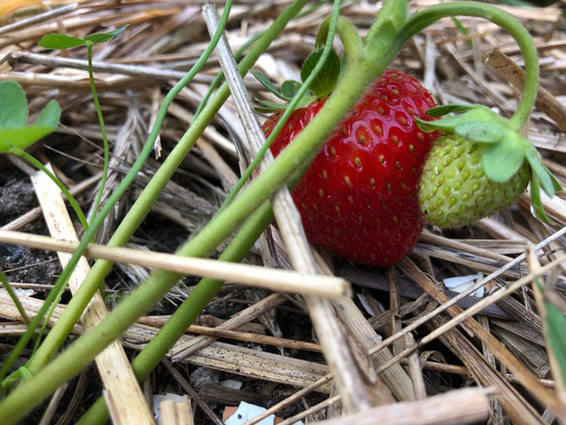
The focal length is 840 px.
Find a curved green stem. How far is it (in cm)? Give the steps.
Position in the image: (104, 135)
Edges: (90, 41), (94, 218)
Apparent size = √((94 - 90)² + (218 - 41)²) = 177 px
Real size ≈ 3.6 cm
Distance from the camera = focal length × real size / apparent size = 840 × 3.6 / 177 = 17.1 cm
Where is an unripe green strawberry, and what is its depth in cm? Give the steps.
Position in the image: (464, 184)
Edges: (421, 180), (524, 189)
Apparent size = √((524 - 421)² + (189 - 180)²) = 103 px
Real size ≈ 2.0 cm
Distance from the camera = focal length × real size / apparent size = 840 × 2.0 / 103 = 16.3 cm
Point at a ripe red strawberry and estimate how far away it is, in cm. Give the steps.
Position in the image: (365, 173)
Edges: (348, 258), (389, 69)
Apparent size = √((389 - 348)² + (258 - 69)²) = 193 px
Real size ≈ 4.0 cm
Distance from the camera = focal length × real size / apparent size = 840 × 4.0 / 193 = 17.4 cm
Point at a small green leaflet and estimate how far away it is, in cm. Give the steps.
Position in the image: (74, 40)
Edges: (37, 44), (127, 26)
Apparent size = √((127 - 37)² + (44 - 26)²) = 92 px
Real size ≈ 1.9 cm
Distance from the camera = focal length × real size / apparent size = 840 × 1.9 / 92 = 17.3 cm
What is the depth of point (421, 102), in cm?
17.5
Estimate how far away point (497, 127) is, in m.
0.155
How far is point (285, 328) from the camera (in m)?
0.187
